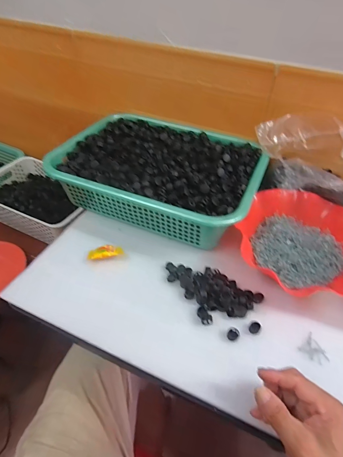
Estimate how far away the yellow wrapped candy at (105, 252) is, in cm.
50.9
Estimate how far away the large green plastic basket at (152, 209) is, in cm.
60.8
